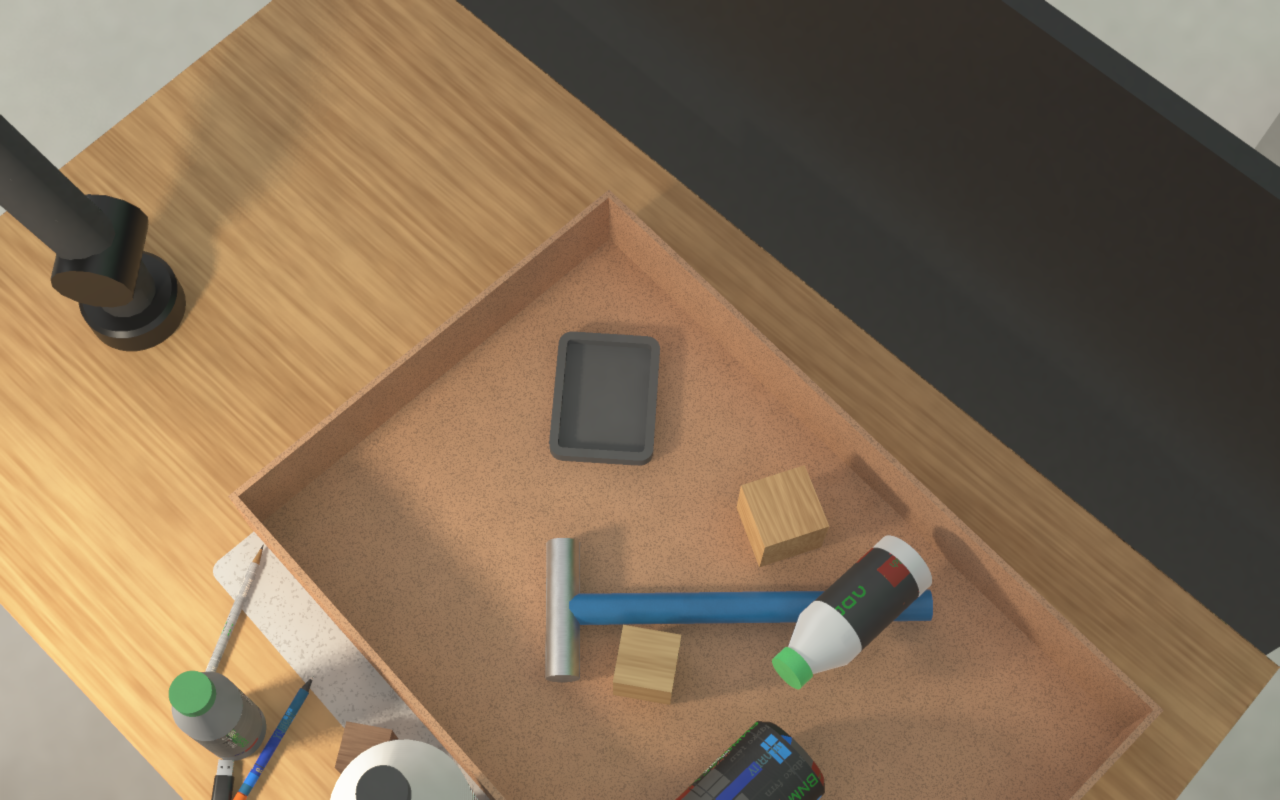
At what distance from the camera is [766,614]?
121.8 cm

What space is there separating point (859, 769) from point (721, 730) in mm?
109

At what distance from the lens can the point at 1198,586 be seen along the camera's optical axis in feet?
4.625

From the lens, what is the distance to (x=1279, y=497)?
121.2cm

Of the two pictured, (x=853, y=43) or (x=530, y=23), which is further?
(x=530, y=23)

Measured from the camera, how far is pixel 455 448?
1.294 m

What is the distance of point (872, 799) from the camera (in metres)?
1.186

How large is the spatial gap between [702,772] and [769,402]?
0.314 meters

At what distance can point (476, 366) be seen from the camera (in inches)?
52.08

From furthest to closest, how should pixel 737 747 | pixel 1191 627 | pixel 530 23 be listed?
pixel 530 23 > pixel 1191 627 > pixel 737 747

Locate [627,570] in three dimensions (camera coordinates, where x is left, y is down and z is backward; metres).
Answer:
(0.010, 0.137, -1.254)

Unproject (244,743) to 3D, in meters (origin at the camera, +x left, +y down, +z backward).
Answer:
(0.297, 0.258, -1.167)

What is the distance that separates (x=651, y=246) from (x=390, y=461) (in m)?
0.282

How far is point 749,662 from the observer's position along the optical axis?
1.226m

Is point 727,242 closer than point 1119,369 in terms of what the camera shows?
No

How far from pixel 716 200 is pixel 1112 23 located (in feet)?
4.355

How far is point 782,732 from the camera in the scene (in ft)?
3.739
